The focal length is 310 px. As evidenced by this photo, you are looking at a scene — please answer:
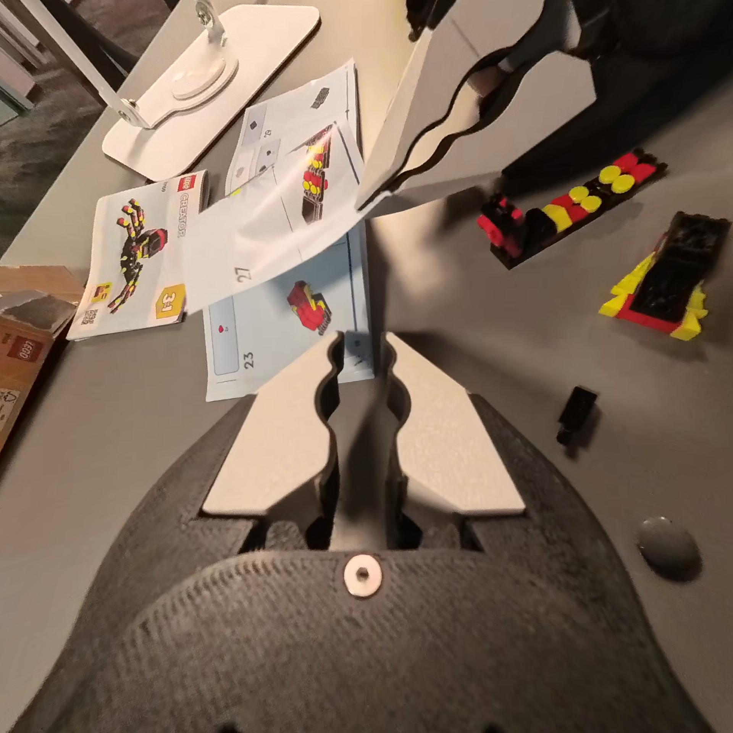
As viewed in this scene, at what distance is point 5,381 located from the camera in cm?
20.9

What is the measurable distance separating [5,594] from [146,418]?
121 millimetres

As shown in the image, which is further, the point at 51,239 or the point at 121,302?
the point at 51,239

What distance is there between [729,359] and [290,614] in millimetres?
171

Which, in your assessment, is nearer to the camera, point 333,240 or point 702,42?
point 333,240

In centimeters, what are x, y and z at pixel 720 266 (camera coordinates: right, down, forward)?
(14.8, -4.2, 12.9)

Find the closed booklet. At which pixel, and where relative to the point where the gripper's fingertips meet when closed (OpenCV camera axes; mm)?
[131, 254], offset (-185, -73, 90)

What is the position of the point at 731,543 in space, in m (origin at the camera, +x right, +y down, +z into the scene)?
(0.120, 0.058, 0.101)

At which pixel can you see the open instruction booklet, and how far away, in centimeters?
[285,317], 17.2 centimeters

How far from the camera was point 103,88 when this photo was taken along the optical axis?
0.267 meters

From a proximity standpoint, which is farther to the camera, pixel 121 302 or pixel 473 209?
pixel 121 302

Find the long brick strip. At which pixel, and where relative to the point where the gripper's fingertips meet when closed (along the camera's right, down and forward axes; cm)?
(571, 206), offset (9.8, -6.2, -0.5)

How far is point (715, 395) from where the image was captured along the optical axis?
0.115 m

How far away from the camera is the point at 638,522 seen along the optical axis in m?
0.110

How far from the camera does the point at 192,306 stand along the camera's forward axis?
0.469 feet

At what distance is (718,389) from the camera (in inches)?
4.55

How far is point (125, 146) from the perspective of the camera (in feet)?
1.027

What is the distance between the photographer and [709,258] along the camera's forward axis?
4.46 inches

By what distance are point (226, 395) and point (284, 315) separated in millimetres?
57

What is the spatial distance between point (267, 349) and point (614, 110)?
0.190 metres
